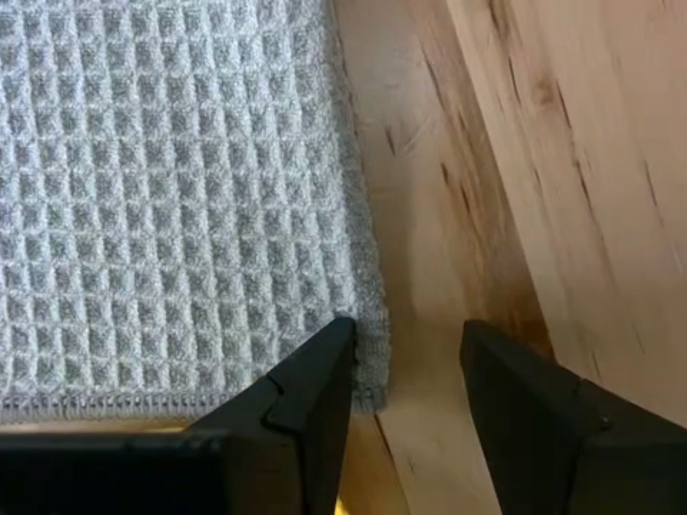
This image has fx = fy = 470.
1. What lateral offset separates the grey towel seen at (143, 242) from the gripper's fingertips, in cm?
Should be 6.0 cm left.
